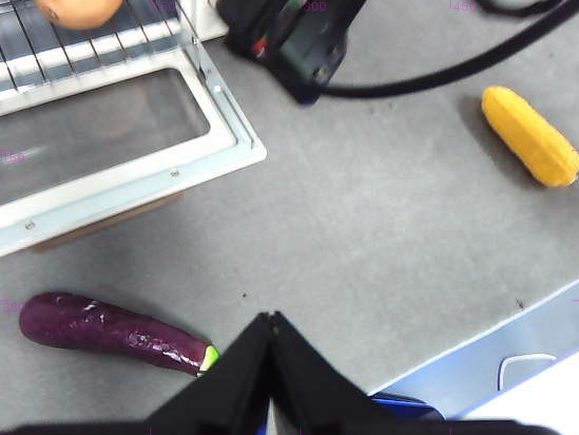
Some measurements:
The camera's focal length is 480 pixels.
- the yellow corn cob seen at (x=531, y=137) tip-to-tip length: 14 cm
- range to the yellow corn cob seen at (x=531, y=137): 51 cm
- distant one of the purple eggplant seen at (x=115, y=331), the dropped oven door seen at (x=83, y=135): the dropped oven door
